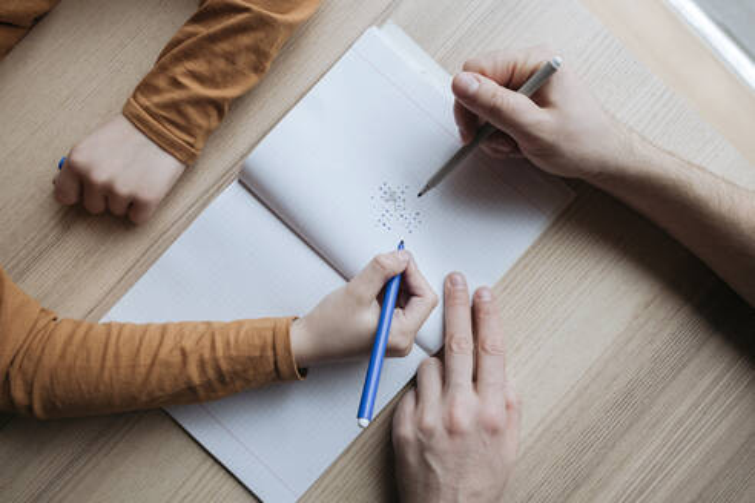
the grey pencil at (x=490, y=128) z distance from camera: 58.2 cm
depth reading for the blue pencil at (x=378, y=350): 55.7 cm
dist the grey pencil at (x=490, y=128) to the blue pencil at (x=378, y=350): 18.5 cm
distance from the spot at pixel (x=226, y=203) to the spot at pixel (x=593, y=338): 30.8 cm
the spot at pixel (x=593, y=338) z distance from camera: 61.8 cm
est. distance the spot at pixel (x=609, y=279) to the spot at pixel (x=636, y=204): 6.3 cm
camera-to-spot at pixel (x=226, y=203) distance: 60.2 cm
